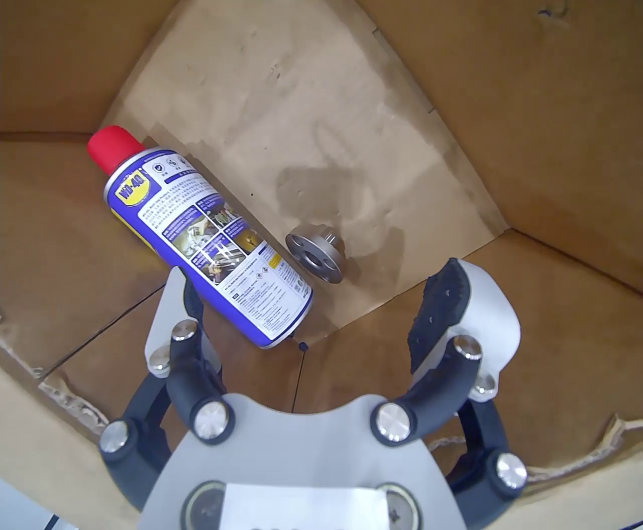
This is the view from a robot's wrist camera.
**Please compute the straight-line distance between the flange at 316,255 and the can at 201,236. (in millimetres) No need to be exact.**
79

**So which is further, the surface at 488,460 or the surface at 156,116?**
surface at 156,116

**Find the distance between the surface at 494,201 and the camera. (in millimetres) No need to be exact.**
172

